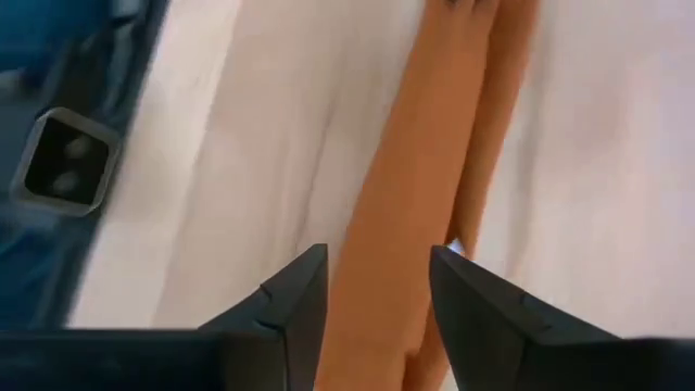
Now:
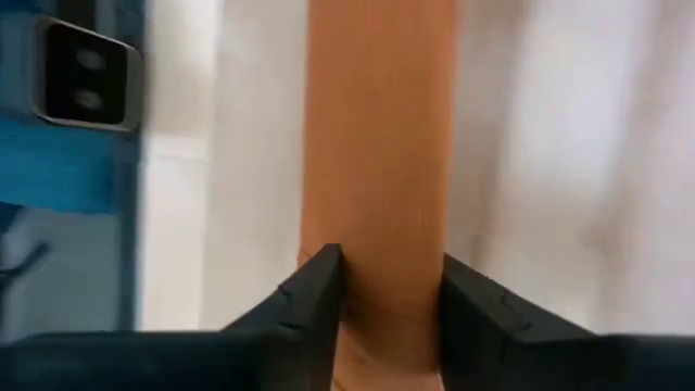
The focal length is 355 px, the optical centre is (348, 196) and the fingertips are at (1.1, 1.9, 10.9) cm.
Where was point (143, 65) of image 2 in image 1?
[119, 157]
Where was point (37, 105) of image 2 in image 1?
[24, 184]
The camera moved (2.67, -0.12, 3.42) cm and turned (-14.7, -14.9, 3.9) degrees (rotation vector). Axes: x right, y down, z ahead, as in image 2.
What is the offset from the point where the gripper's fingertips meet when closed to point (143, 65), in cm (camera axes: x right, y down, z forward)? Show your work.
In image 1: (119, 157)
Lens distortion: small
Corrected for the turn = (119, 157) rotated by (14.7, 14.9, -3.9) degrees = (220, 83)
Parallax in x = 220 - 143 = 77 px
Pixels from centre = 220 - 348 = -128 px
Depth = (focal length × move right - pixels from centre × move ahead) / parallax = (355 × 2.67 - (-128) × 3.42) / 77 = (947.85 - (-437.76)) / 77 = 1385.61 / 77 = 18.0 cm
Right of the camera = (x - centre x) × depth / focal length = (143 - 348) × 18.0 / 355 = -10.4 cm
Down from the camera = (y - centre y) × depth / focal length = (65 - 196) × 18.0 / 355 = -6.6 cm
From the fingertips = (right, down, depth) - fingertips = (-10.4, -6.6, 18.0) - (1.1, 1.9, 10.9) = (-11.5, -8.5, 7.1) cm
Would the fingertips close on that exact spot? no
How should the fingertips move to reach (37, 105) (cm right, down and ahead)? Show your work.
In image 1: (24, 184)
Lens distortion: small
Corrected for the turn = (24, 184) rotated by (14.7, 14.9, -3.9) degrees = (154, 116)
Parallax in x = 154 - 37 = 117 px
Pixels from centre = 154 - 348 = -194 px
Depth = (focal length × move right - pixels from centre × move ahead) / parallax = (355 × 2.67 - (-194) × 3.42) / 117 = (947.85 - (-663.48)) / 117 = 1611.33 / 117 = 13.8 cm
Right of the camera ≈ -12.3 cm
Down from the camera ≈ -3.6 cm
From the fingertips = (right, down, depth) - fingertips = (-12.3, -3.6, 13.8) - (1.1, 1.9, 10.9) = (-13.4, -5.5, 2.9) cm
Would the fingertips close on that exact spot? no
